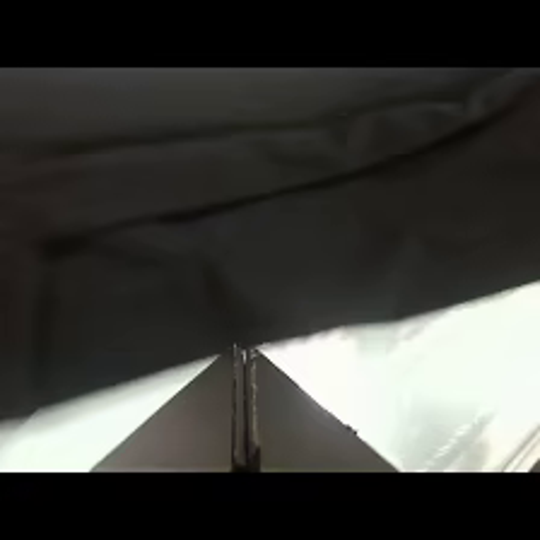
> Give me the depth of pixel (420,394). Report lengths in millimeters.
460 mm
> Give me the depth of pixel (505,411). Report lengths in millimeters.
542 mm
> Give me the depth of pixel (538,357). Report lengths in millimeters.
579 mm
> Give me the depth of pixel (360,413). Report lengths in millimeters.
417 mm
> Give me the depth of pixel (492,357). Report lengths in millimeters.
525 mm
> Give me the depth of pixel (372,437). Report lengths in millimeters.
427 mm
